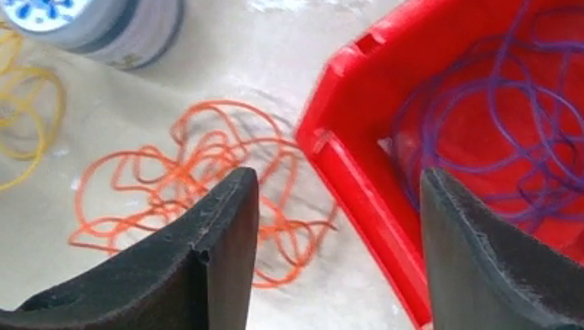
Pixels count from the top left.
Q1. Depth check: which is nearer the camera, point 574,150 or point 401,28?
A1. point 401,28

Q2. What's the distance between point 574,150 and point 179,70?
A2. 21.0 centimetres

Q3. nearer the camera? point 179,70 or point 458,119
A3. point 458,119

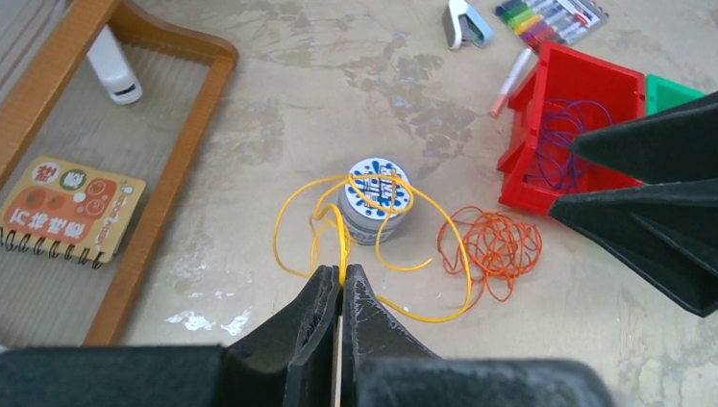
Q4. Depth check: which is nearer the camera, point 457,357 or point 428,60?
A4. point 457,357

Q5. What's the distance between point 578,89 and point 155,234?
A5. 47.8 centimetres

Q6. nearer the camera? point 213,294 or point 578,89
A6. point 213,294

